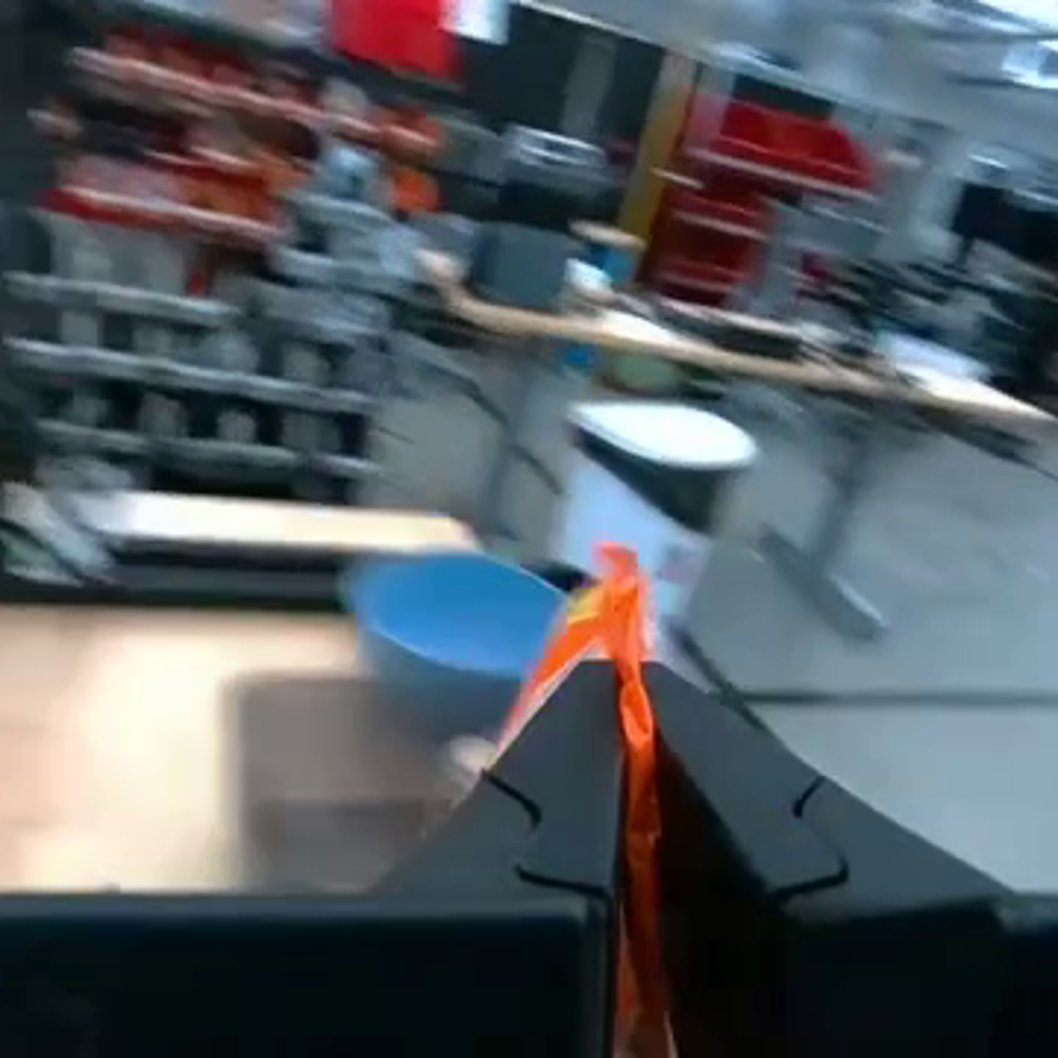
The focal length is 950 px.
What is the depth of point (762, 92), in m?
4.800
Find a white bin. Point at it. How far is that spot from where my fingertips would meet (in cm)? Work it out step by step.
Where the fingertips would meet: pixel (617, 695), depth ~ 10.9 cm
White bin: pixel (659, 454), depth ~ 212.6 cm
Forward = object depth - fingertip depth = 212.6 - 10.9 = 201.7 cm
Right of the fingertips ~ 28.9 cm
Down from the fingertips ~ -19.7 cm
Straight-line distance = sqrt(forward**2 + right**2 + down**2) = sqrt(201.7**2 + 28.9**2 + (-19.7)**2) = 204.7 cm
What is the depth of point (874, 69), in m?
5.007
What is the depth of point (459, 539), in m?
0.853
